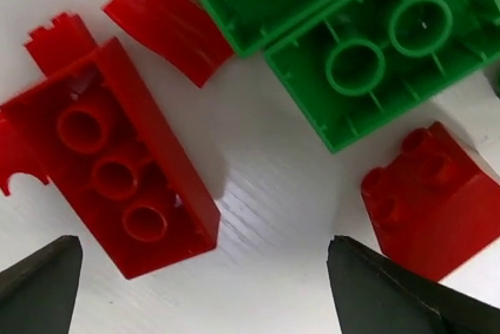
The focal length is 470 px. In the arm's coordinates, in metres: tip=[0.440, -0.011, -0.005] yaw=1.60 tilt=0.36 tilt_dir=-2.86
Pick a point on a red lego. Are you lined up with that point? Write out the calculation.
Red lego: pixel (436, 209)
Where the gripper would land: (202, 247)
Offset right in the picture ≈ 0.060 m
Offset up in the picture ≈ 0.030 m
Picture right, in the arm's axes = (cos(yaw), sin(yaw)) = (cos(1.60), sin(1.60)) = (-0.029, 1.000)
Picture up, in the arm's axes = (-sin(yaw), cos(yaw)) = (-1.000, -0.029)
Move = offset right × picture right + offset up × picture up = 0.060 × (-0.029, 1.000) + 0.030 × (-1.000, -0.029) = (-0.032, 0.059) m
Target = tip + move = (0.440, -0.011) + (-0.032, 0.059) = (0.408, 0.048) m
Length of the move = √((-0.032)² + 0.059²) = 0.067 m
Lined up (within 0.02 m)? 0.067 ≥ 0.02, so no
